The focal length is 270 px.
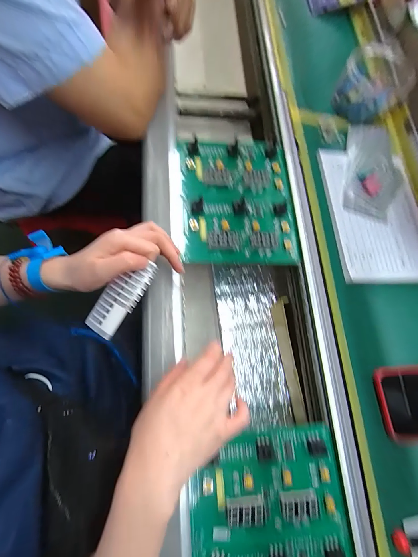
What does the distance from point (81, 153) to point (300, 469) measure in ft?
2.05

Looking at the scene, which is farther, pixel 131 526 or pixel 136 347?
pixel 136 347

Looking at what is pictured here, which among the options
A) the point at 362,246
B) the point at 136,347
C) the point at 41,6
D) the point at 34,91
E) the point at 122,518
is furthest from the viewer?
the point at 136,347

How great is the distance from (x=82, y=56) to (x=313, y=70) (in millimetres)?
629

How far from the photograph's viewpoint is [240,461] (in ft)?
0.92

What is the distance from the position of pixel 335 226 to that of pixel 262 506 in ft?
1.18

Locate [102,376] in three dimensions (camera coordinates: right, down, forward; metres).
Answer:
(-0.181, 0.166, 0.419)

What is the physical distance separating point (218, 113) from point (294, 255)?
346 mm

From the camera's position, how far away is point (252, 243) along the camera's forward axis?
369 mm

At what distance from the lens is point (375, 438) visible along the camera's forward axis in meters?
0.33

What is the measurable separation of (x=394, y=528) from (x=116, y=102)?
57.4cm

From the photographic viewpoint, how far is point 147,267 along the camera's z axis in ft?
0.89

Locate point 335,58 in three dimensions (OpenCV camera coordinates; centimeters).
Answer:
(27.8, -48.6, 67.7)

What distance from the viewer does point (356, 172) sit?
1.419ft

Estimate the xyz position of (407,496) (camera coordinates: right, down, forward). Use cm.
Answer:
(22.1, 24.6, 29.9)

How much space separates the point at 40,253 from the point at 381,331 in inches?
18.39

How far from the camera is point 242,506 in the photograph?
256 millimetres

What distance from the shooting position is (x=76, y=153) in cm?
52.4

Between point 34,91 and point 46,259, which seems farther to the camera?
point 34,91

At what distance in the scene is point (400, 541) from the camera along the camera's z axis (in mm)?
264

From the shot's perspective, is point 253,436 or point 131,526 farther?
point 253,436

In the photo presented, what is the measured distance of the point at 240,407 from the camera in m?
0.25

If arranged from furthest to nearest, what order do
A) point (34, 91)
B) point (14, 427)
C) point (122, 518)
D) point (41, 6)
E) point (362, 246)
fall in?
point (362, 246), point (34, 91), point (41, 6), point (14, 427), point (122, 518)
